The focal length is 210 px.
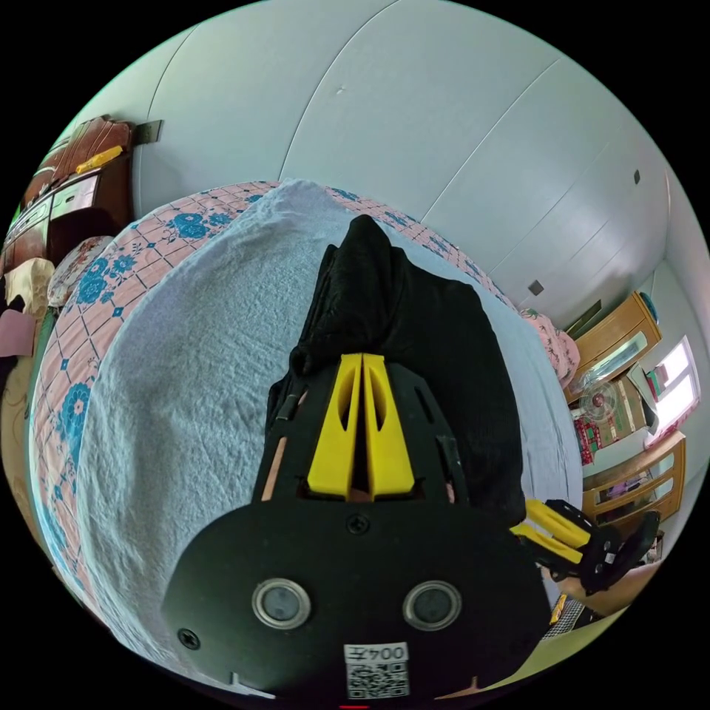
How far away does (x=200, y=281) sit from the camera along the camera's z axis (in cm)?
17.7

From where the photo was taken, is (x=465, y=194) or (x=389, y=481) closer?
(x=389, y=481)

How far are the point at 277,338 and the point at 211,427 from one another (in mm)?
107

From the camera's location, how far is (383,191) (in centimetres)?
65.3

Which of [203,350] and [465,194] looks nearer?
[203,350]

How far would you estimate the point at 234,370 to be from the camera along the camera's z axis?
0.547 ft

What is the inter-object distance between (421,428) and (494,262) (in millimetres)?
1351

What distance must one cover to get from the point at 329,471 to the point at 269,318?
18.9 cm

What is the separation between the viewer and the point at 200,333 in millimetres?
163

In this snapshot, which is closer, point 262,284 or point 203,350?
point 203,350

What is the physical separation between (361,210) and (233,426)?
0.644 meters

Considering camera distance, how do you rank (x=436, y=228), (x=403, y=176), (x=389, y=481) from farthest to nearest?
(x=436, y=228)
(x=403, y=176)
(x=389, y=481)

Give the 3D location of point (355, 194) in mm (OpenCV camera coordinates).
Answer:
(-8, -609, 623)

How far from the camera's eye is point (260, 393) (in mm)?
169

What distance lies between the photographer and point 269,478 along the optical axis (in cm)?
6.1

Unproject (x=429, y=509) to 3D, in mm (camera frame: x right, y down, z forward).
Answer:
(20, 42, 48)

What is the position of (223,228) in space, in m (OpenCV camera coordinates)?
(-0.215, -0.213, 0.255)

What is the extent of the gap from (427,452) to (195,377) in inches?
7.06

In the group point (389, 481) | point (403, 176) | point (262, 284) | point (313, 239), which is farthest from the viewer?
point (403, 176)

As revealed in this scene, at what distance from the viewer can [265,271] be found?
0.240 m

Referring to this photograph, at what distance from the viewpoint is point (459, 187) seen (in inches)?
24.80

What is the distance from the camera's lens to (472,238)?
2.813ft
